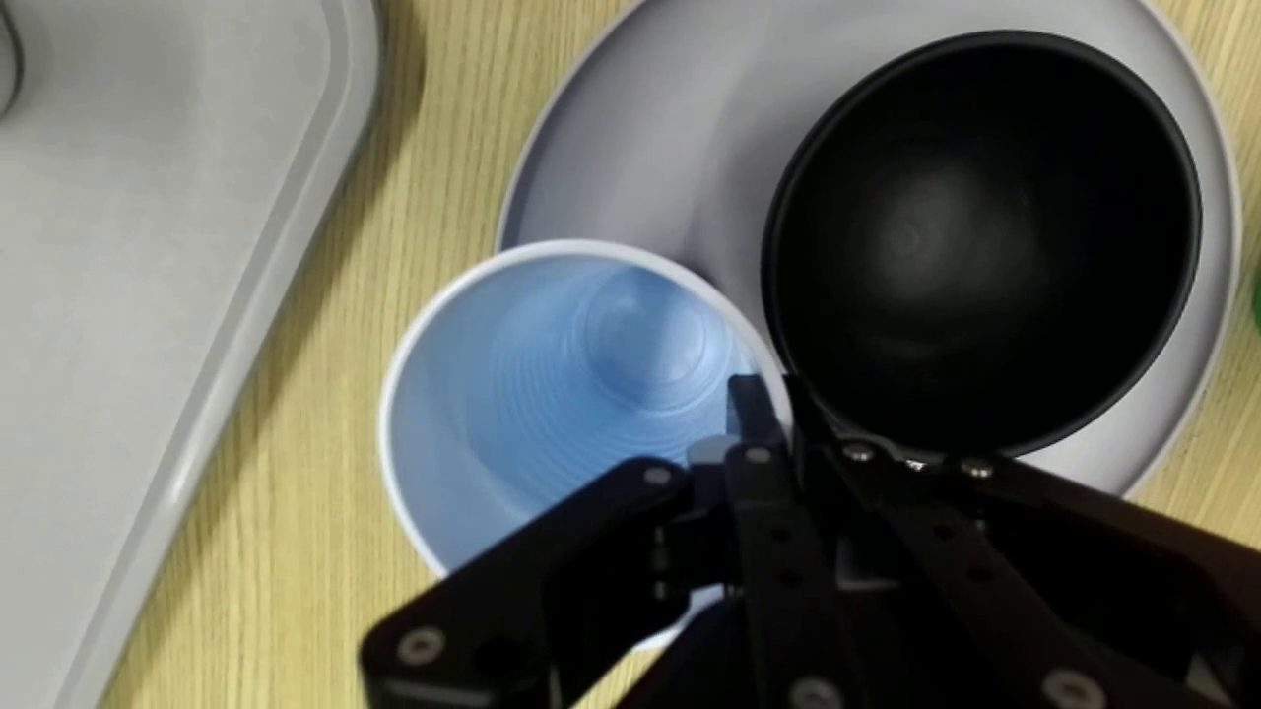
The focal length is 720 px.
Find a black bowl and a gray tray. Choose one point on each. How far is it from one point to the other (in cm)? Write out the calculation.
Black bowl: pixel (985, 245), depth ≈ 25.1 cm
Gray tray: pixel (147, 344), depth ≈ 26.7 cm
Gap in the image plane ≈ 30.5 cm
Depth gap = 26.7 − 25.1 = 1.6 cm
Distance = √(gap in the image plane² + depth gap²) = √(30.5² + 1.6²) = 30.5 cm
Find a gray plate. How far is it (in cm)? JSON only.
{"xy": [630, 147], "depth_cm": 24.9}
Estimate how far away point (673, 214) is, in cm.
25.8
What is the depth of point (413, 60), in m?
0.244
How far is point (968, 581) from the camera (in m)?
0.086
